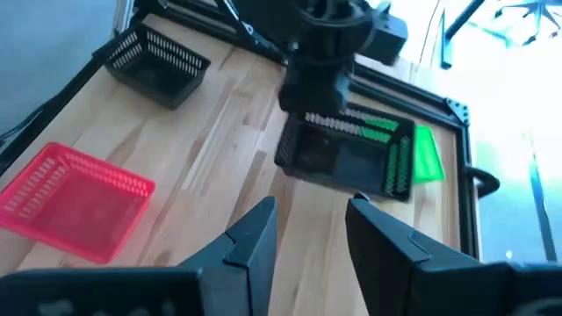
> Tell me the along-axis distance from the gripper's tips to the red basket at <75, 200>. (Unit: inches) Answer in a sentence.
The along-axis distance from the fingertips to the red basket at <75, 200> works out to 10.1 inches.
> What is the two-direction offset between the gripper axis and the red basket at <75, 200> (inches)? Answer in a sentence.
The in-plane displacement from the gripper axis to the red basket at <75, 200> amounts to 12.2 inches left and 5.5 inches down.
